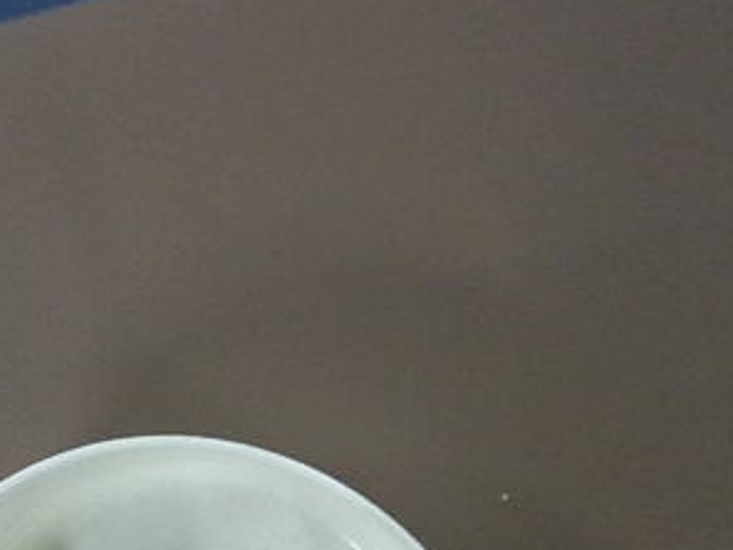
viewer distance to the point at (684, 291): 24 centimeters.
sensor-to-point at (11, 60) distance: 24 centimeters.
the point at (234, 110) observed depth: 24 centimeters.
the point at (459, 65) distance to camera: 24 centimeters.
